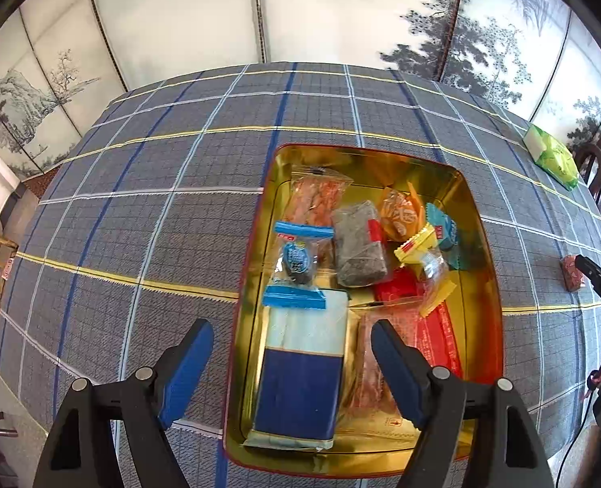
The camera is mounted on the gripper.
The estimated depth of point (403, 423) from the camera is 124 mm.
A straight line from point (403, 423) to point (385, 84) would be 501 mm long.
Comparing point (385, 84) and point (502, 235), the smaller distance from the camera belongs to point (502, 235).
The segment joining point (428, 93) and point (228, 376) has a length of 539 mm.
Relative to the camera, point (265, 50) sits at a depth of 531 mm.
The camera's distance to point (89, 184) comes out to 268 mm.
